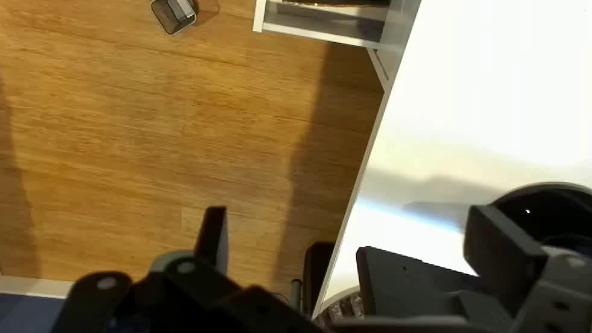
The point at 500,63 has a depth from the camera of 55 centimeters.
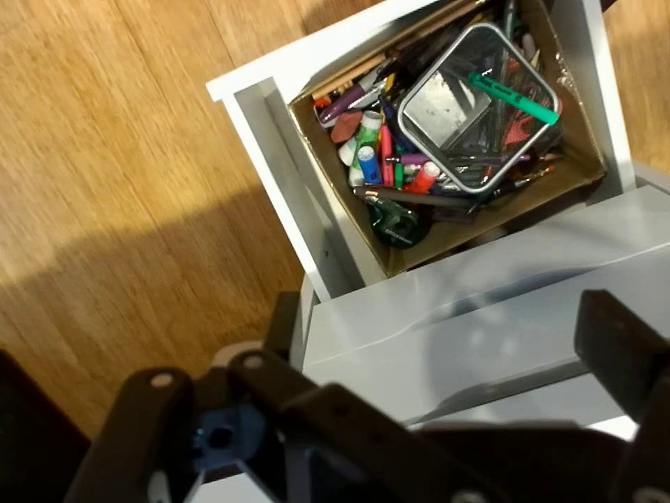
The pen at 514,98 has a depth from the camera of 48 centimeters.
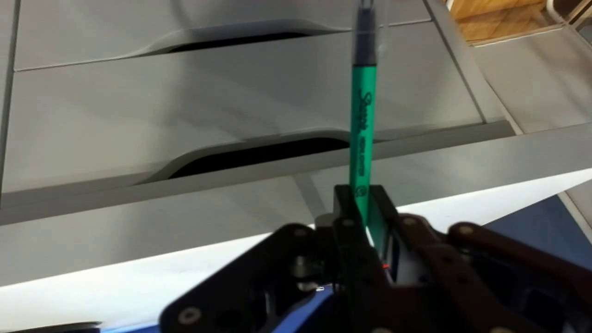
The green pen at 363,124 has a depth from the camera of 15 centimeters.
